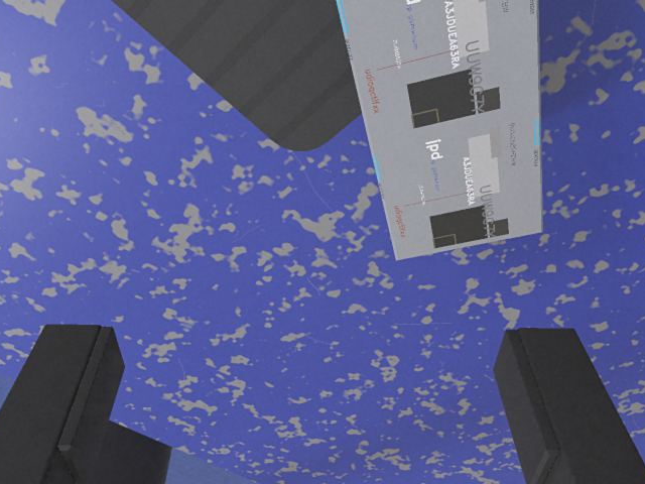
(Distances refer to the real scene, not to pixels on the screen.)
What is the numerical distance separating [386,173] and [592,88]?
0.112 meters

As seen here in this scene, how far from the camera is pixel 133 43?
0.756 ft

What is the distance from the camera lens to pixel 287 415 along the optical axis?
392mm

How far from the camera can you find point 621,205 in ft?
0.937

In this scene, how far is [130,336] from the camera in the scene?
0.339 m

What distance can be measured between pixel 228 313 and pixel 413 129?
181 mm

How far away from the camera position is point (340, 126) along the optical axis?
0.255 meters

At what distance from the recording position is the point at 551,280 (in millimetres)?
316

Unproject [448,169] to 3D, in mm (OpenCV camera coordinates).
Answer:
(41, -23, 194)

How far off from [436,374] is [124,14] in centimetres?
26.4

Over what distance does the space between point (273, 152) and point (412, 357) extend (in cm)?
16.1

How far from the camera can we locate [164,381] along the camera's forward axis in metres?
0.367

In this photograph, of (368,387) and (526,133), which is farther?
(368,387)

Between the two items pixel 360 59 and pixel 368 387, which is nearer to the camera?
pixel 360 59

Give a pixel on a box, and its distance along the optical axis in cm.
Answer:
(450, 117), 18.2 cm

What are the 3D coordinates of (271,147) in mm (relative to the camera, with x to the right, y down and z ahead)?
(-23, -42, 262)

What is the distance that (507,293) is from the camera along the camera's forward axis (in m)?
0.322

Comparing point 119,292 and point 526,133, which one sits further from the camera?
point 119,292
